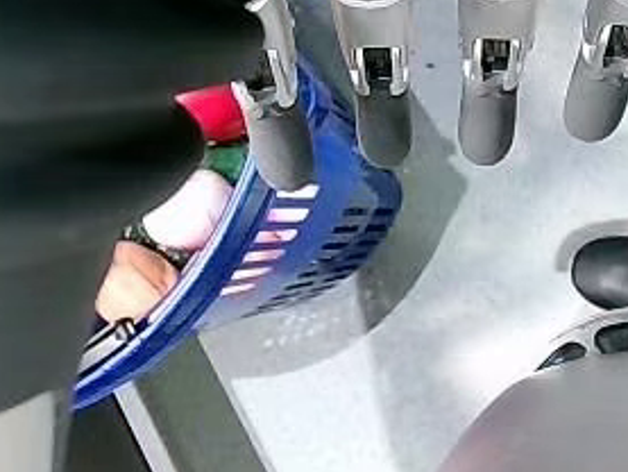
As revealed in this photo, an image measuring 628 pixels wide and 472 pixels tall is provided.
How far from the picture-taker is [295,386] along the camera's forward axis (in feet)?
2.329

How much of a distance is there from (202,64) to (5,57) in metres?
0.017

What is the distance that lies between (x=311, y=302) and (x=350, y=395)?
97 mm

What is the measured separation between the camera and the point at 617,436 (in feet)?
0.498

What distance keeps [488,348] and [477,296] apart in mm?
48

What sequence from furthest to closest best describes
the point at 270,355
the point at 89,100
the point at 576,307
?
the point at 270,355, the point at 576,307, the point at 89,100

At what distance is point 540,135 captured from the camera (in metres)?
0.614

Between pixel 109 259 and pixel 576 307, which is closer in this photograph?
pixel 109 259

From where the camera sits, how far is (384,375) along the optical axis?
671 mm

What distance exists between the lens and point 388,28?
0.148 m

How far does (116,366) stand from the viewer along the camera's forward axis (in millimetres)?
358

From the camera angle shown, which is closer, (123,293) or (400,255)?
(123,293)

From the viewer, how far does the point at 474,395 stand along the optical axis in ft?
2.083

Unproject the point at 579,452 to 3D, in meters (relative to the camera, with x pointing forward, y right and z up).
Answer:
(0.150, 0.058, -0.048)

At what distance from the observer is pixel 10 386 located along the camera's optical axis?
0.230 ft

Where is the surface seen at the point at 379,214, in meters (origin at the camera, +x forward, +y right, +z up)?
(0.585, 0.053, 0.017)

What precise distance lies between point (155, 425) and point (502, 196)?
433mm

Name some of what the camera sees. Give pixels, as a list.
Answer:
- basket (289,239)
